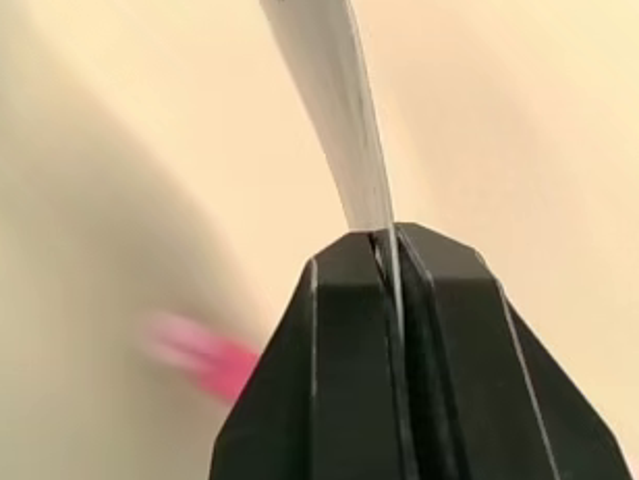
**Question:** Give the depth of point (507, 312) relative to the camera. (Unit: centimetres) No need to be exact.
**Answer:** Around 7 centimetres.

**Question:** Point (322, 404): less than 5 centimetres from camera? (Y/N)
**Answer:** N.

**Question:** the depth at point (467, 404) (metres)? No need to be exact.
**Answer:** 0.06 metres, roughly.

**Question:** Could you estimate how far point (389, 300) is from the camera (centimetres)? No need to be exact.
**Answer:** Maybe 8 centimetres.

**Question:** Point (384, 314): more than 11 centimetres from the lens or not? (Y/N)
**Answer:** N.

